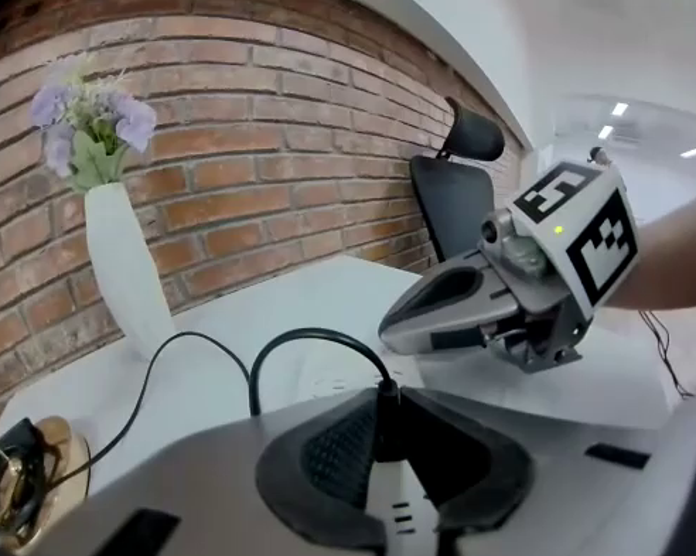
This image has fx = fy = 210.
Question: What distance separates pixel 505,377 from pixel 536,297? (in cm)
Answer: 10.1 cm

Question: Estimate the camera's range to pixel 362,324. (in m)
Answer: 0.267 m

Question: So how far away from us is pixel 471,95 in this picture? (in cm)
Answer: 77.1 cm

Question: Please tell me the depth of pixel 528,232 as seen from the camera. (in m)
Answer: 0.107 m

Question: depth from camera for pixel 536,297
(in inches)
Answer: 3.6 in

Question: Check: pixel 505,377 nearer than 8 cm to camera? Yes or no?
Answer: no

